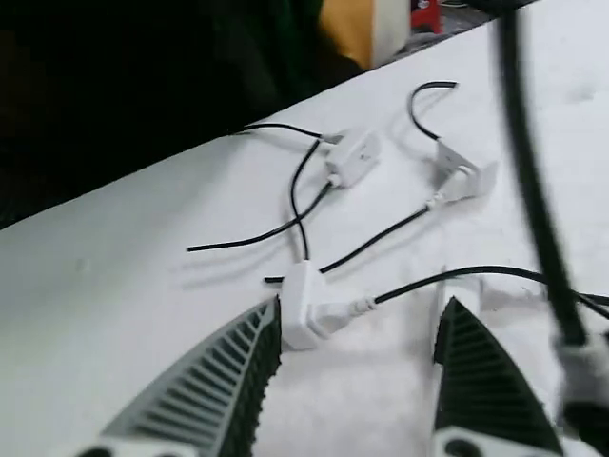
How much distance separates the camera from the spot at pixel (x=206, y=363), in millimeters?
About 99 mm from the camera.

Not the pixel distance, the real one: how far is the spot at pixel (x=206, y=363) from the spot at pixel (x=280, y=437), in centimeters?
Roughly 14.4 cm in a straight line.

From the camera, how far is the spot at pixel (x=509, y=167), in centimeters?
Roughly 28.7 cm from the viewpoint.

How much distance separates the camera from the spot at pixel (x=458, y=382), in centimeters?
About 9.3 cm from the camera.

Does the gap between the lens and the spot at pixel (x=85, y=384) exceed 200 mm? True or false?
True

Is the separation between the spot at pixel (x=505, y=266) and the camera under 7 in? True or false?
False

